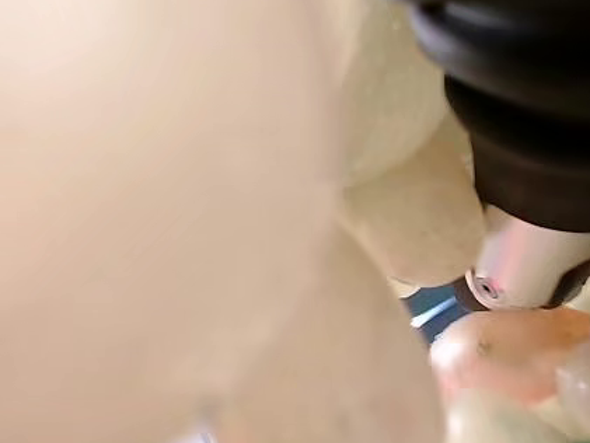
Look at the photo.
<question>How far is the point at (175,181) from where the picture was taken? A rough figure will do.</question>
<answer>7 centimetres</answer>
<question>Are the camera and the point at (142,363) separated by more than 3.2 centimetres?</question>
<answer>yes</answer>
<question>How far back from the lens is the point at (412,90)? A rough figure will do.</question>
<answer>8 centimetres</answer>
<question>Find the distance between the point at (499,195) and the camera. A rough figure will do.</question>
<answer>7 centimetres</answer>
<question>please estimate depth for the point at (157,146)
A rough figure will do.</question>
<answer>7 centimetres</answer>
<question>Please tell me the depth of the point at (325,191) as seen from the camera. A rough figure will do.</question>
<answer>7 centimetres</answer>
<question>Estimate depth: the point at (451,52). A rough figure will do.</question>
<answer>6 centimetres</answer>
